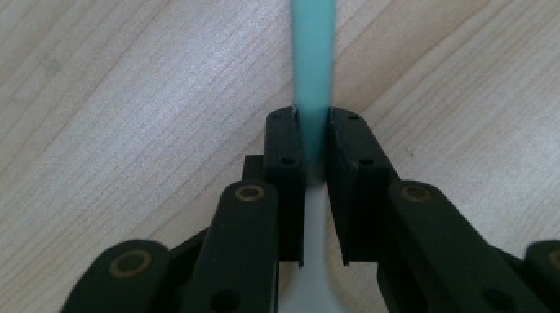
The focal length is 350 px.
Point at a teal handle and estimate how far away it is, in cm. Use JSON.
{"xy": [315, 35], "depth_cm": 9.2}
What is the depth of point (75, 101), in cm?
11.2
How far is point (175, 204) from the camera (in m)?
0.115
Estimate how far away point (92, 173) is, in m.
0.114
